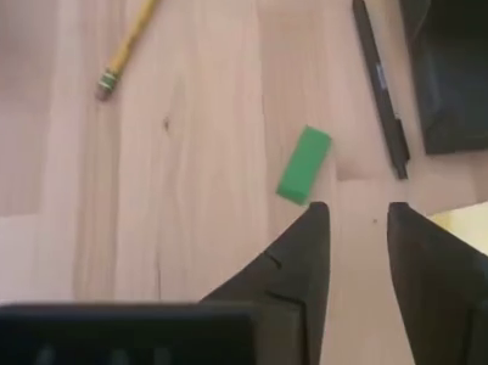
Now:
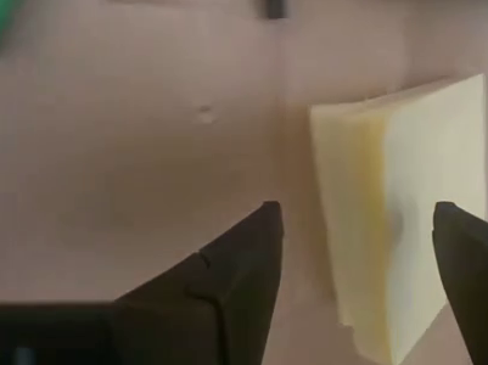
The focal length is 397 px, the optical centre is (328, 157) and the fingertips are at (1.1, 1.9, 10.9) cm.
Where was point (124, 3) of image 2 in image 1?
[344, 180]
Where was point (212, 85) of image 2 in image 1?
[378, 210]
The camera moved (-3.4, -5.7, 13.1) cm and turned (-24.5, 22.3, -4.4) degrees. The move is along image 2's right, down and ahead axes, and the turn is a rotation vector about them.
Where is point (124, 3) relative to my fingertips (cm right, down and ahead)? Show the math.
In image 1: (344, 180)
Lens distortion: small
With the camera's turn undone = (344, 180) rotated by (24.5, -22.3, 4.4) degrees = (181, -9)
Parallax in x = 181 - 124 = 57 px
Pixels from centre = 181 - 328 = -147 px
Depth = (focal length * move right - pixels from centre * move ahead) / parallax = (397 * (-3.4) - (-147) * 13.1) / 57 = (-1349.8 - (-1925.7)) / 57 = 575.9 / 57 = 10.1 cm
Right of the camera = (x - centre x) * depth / focal length = (124 - 328) * 10.1 / 397 = -5.2 cm
Down from the camera = (y - centre y) * depth / focal length = (3 - 157) * 10.1 / 397 = -3.9 cm
From the fingertips = (right, down, depth) - fingertips = (-5.2, -3.9, 10.1) - (1.1, 1.9, 10.9) = (-6.3, -5.8, -0.8) cm
Would the fingertips close on that exact spot? no
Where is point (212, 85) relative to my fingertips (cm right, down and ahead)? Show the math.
In image 1: (378, 210)
Lens distortion: small
With the camera's turn undone = (378, 210) rotated by (24.5, -22.3, 4.4) degrees = (220, 31)
Parallax in y = 31 - 85 = -54 px
Pixels from centre = 31 - 157 = -126 px
Depth = (focal length * move down - pixels from centre * move ahead) / parallax = (397 * (-5.7) - (-126) * 13.1) / (-54) = (-2262.9 - (-1650.6)) / (-54) = -612.3 / (-54) = 11.3 cm
Right of the camera = (x - centre x) * depth / focal length = (212 - 328) * 11.3 / 397 = -3.3 cm
Down from the camera = (y - centre y) * depth / focal length = (85 - 157) * 11.3 / 397 = -2.0 cm
From the fingertips = (right, down, depth) - fingertips = (-3.3, -2.0, 11.3) - (1.1, 1.9, 10.9) = (-4.4, -3.9, 0.4) cm
Would the fingertips close on that exact spot? no
